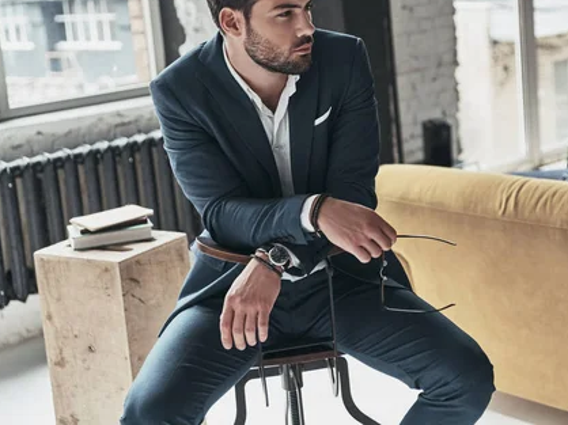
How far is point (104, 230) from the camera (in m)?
2.963
